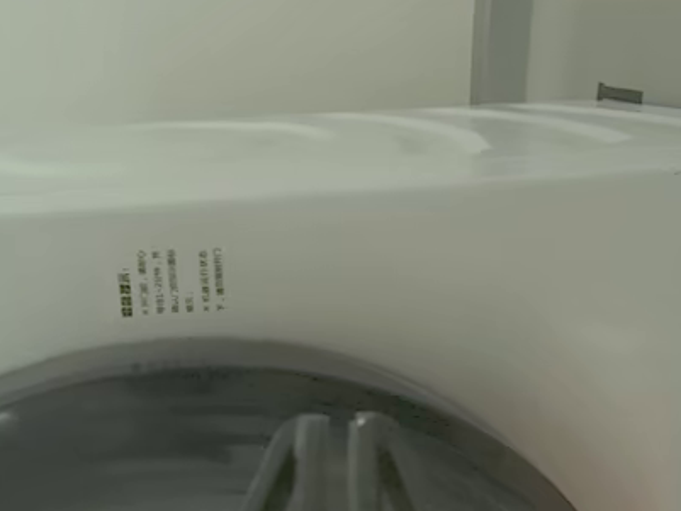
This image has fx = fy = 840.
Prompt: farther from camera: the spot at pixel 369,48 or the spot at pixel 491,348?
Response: The spot at pixel 369,48.

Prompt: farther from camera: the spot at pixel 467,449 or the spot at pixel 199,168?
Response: The spot at pixel 199,168.

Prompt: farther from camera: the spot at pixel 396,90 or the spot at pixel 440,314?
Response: The spot at pixel 396,90.

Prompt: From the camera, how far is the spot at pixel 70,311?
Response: 38.5 centimetres.

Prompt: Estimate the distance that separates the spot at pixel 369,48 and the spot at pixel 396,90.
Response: 5.6 centimetres.

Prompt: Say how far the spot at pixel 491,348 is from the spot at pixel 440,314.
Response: 3.4 centimetres.

